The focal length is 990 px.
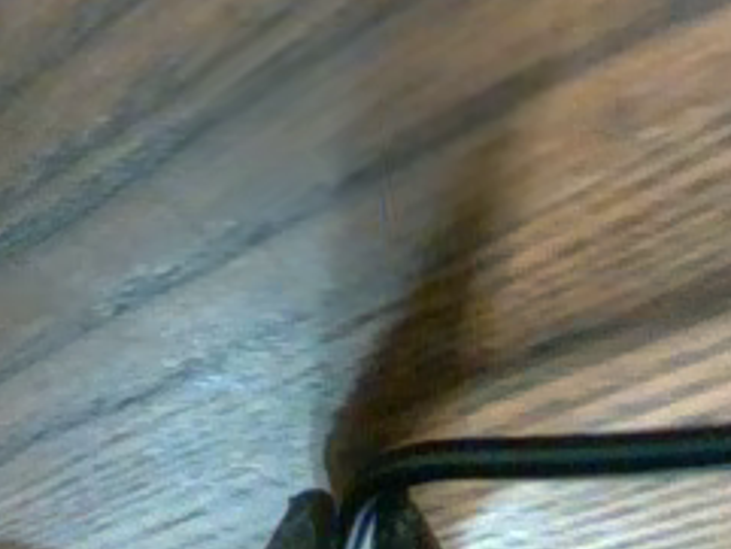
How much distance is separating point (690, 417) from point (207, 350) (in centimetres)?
4.3

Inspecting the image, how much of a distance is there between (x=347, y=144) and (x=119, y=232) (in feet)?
0.079

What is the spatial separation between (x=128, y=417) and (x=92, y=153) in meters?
0.032

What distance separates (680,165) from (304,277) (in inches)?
1.27

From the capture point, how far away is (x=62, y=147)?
0.267 ft

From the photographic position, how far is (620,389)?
0.269 feet

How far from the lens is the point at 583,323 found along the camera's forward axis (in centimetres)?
7.9

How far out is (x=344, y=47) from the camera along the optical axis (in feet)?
0.225

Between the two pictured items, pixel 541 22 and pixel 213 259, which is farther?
pixel 213 259

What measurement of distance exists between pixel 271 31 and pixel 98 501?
0.065 meters

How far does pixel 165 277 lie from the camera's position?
0.288 ft

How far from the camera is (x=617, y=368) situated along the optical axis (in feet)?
0.265

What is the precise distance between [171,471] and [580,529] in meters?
0.042

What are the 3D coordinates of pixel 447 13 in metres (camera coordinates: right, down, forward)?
(0.006, -0.018, 0.065)

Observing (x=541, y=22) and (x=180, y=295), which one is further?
(x=180, y=295)

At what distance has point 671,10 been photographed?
0.061m

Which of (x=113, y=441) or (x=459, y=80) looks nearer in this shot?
(x=459, y=80)

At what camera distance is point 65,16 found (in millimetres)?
73

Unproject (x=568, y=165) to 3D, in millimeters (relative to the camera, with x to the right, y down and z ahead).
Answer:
(15, -8, 70)

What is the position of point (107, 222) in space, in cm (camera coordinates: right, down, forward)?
(-2.2, -0.5, 8.5)

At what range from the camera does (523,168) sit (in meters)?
0.071
